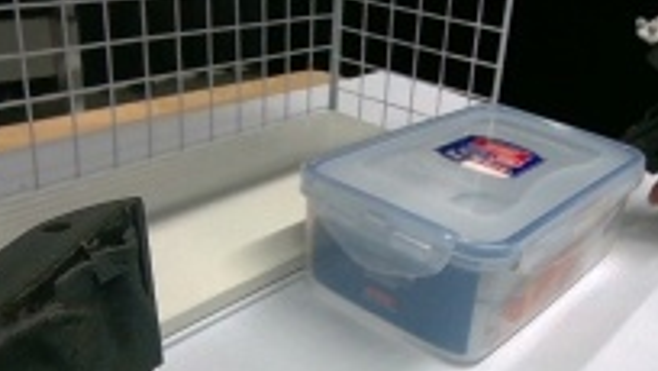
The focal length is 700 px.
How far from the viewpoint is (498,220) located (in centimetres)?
31.4

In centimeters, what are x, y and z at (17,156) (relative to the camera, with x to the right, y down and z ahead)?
(-20.6, -1.9, 50.3)

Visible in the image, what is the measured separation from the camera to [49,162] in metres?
0.50

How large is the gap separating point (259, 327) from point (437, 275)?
0.09m

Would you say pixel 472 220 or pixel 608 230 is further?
pixel 608 230

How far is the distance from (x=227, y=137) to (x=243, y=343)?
23.0 cm

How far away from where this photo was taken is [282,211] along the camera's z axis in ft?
1.40

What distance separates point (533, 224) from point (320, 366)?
11.7cm

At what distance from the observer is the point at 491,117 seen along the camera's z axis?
462 millimetres

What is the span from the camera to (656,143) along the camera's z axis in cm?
41.2

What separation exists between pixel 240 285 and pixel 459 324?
111 mm

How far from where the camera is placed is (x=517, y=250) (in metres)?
0.29

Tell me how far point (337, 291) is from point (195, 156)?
0.17 m

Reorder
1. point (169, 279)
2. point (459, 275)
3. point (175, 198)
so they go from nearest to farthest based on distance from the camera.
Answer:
point (459, 275) → point (169, 279) → point (175, 198)

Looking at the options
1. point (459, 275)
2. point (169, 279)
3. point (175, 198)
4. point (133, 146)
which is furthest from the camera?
point (133, 146)

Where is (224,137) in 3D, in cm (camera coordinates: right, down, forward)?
(-8.0, -3.8, 57.0)

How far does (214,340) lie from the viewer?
13.06 inches

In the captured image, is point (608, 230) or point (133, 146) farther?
point (133, 146)

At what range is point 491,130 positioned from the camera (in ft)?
1.42

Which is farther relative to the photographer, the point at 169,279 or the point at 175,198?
the point at 175,198

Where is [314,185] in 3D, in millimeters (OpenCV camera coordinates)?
(-6, 0, 351)

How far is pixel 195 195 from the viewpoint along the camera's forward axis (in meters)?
0.44

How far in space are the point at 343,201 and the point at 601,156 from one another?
17.0 cm
